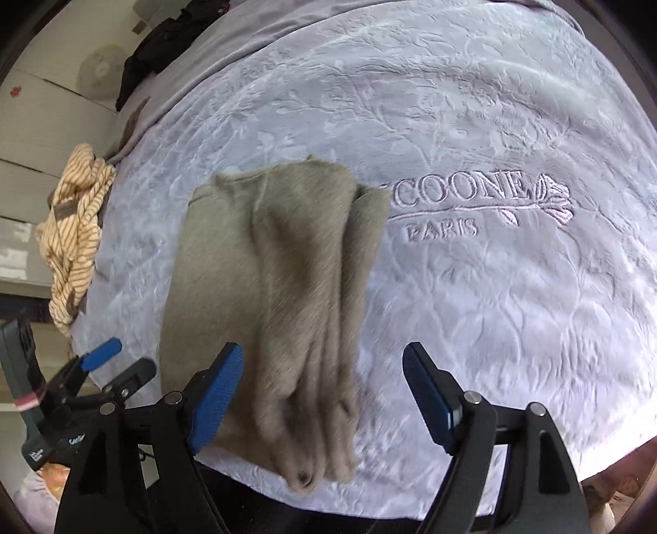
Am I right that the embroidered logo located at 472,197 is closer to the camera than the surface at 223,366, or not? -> no
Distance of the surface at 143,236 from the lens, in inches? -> That's 13.6 inches.
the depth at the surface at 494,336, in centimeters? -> Roughly 13.3 centimeters.
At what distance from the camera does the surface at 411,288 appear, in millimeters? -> Somewhere near 162 millimeters.
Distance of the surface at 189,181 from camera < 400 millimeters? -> yes
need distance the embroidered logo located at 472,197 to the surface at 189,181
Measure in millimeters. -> About 339 millimeters apart.
